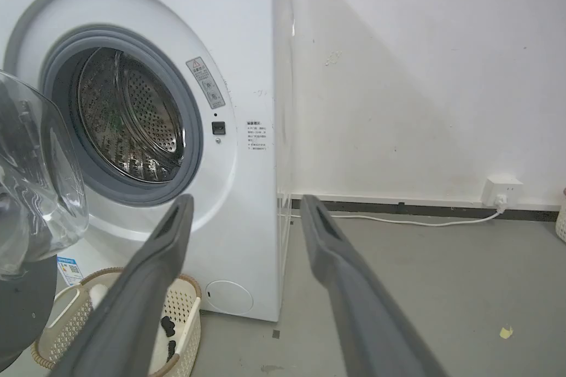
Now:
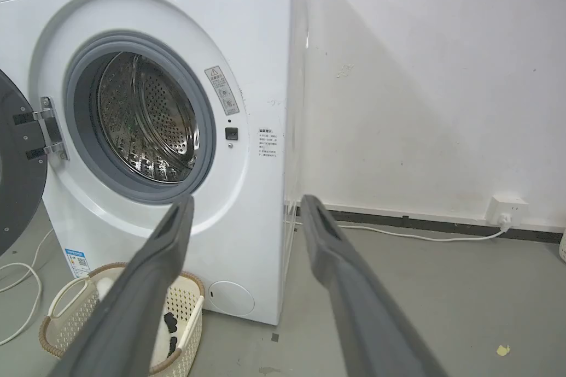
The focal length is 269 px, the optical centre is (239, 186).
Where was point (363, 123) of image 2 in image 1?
[355, 111]
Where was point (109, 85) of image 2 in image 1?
[89, 84]
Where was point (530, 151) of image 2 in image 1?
[523, 131]
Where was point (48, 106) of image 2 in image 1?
[26, 110]
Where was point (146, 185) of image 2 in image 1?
[136, 186]
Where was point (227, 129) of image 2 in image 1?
[213, 124]
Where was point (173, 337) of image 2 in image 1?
[171, 341]
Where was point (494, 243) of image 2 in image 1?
[491, 225]
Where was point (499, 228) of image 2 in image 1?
[495, 209]
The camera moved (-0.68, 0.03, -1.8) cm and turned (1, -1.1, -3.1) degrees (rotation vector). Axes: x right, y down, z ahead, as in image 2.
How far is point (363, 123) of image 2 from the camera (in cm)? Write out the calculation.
Match in image 1: (355, 111)
Lens distortion: small
Without the rotation = (355, 111) rotated by (-1, 1.1, 3.1) degrees = (364, 122)
Parallax in x = 364 - 363 = 1 px, too small to triangulate
Depth by eye: about 87.8 cm
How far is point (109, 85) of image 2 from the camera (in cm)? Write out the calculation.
Match in image 1: (89, 84)
Lens distortion: small
Without the rotation = (89, 84) rotated by (-1, 1.1, 3.1) degrees = (102, 83)
Parallax in x = 102 - 109 = -7 px, too small to triangulate
Depth by eye: about 61.2 cm
